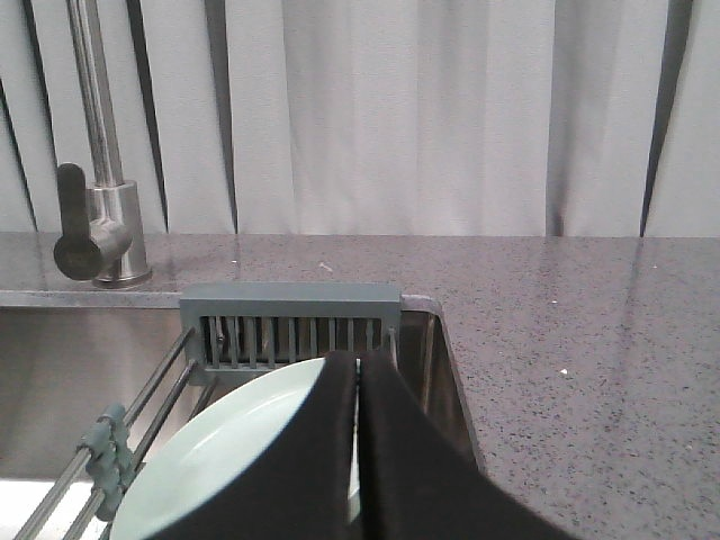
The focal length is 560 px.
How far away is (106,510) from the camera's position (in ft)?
1.079

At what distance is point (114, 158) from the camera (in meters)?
0.495

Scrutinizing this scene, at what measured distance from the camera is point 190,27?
58.6 centimetres

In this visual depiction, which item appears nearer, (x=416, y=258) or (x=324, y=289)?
(x=324, y=289)

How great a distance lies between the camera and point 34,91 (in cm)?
62.6

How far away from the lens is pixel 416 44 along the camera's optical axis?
58.7cm

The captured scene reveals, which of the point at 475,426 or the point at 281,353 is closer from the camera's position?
the point at 475,426

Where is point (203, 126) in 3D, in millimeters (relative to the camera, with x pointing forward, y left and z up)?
(621, 175, 139)

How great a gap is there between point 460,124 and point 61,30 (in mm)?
435

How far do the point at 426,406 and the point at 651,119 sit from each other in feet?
1.297

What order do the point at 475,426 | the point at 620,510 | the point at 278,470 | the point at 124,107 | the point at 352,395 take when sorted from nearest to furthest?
the point at 278,470 → the point at 352,395 → the point at 620,510 → the point at 475,426 → the point at 124,107

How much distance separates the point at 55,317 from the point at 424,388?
332 mm

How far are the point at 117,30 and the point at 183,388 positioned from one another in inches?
15.03

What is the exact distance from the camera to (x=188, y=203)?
2.149ft

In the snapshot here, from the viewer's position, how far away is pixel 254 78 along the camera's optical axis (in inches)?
23.41

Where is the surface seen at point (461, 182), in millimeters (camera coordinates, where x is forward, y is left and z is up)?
(638, -113, 80)

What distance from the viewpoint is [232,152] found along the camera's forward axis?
63.5 cm

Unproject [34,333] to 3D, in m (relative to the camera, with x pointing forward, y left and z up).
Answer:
(0.511, 0.295, -0.073)

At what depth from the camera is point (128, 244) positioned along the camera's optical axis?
1.658 feet

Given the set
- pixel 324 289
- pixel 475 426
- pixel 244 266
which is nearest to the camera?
pixel 475 426

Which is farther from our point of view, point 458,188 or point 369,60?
point 458,188

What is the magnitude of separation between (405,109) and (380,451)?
1.837 feet

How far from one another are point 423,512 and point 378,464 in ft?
0.042
